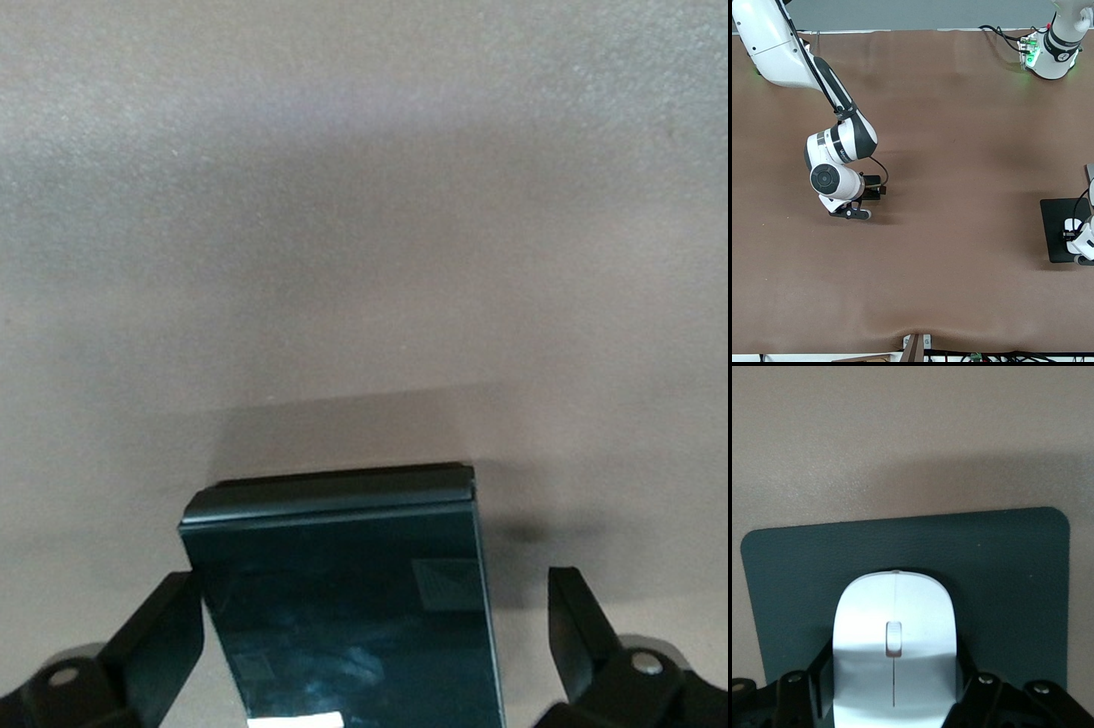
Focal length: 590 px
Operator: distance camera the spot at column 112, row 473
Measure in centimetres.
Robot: 16.2
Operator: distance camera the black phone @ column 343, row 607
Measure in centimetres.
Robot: 14.0
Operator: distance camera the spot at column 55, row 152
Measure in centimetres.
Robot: 13.4
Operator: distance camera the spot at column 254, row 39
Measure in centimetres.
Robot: 11.8
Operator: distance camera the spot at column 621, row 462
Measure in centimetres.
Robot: 13.7
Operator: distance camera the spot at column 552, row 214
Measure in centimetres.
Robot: 12.0
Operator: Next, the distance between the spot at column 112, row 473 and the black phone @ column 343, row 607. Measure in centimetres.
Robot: 7.1
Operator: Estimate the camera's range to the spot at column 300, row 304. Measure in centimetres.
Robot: 13.6
